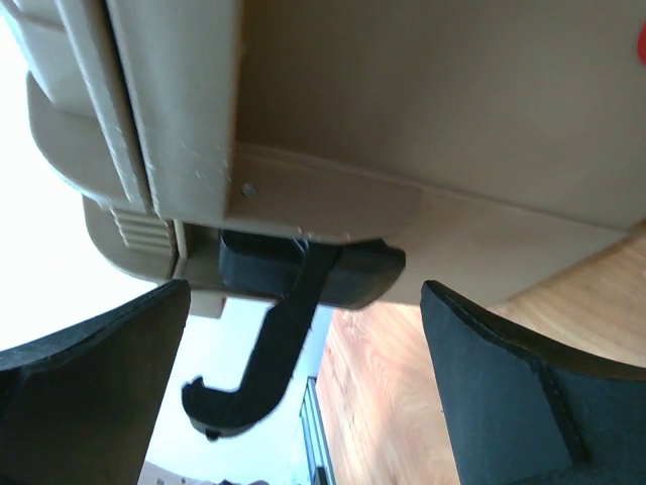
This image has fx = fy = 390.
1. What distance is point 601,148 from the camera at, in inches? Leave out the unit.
4.7
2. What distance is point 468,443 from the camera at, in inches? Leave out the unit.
4.1
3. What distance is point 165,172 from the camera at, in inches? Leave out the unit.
3.9
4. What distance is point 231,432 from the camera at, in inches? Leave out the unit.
4.7
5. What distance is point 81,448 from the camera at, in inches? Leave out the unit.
3.3
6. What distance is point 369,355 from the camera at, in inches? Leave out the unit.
16.9
